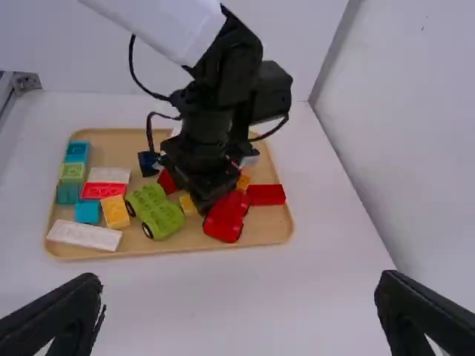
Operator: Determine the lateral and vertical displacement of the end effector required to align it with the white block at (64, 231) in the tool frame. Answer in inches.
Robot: The alignment correction needed for the white block at (64, 231) in the end effector's frame is 9.9 in to the left and 6.8 in down.
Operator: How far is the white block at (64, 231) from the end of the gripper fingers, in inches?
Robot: It measures 16.0 in.
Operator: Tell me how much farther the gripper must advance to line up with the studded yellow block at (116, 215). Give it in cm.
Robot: About 29.8 cm, forward only.
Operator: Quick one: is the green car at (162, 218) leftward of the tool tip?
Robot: Yes
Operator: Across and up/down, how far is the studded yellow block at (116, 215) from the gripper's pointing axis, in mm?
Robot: You'd move 185 mm to the left and 163 mm down.
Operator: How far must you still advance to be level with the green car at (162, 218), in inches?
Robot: 11.9 in.
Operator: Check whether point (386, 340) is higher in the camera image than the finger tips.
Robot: No.
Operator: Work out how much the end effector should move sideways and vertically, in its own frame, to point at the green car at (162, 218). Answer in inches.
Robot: To center the green car at (162, 218) on the tool axis, the gripper moves 4.7 in to the left and 6.7 in down.
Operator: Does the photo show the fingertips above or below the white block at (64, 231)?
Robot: In the photo, the fingertips are below the white block at (64, 231).
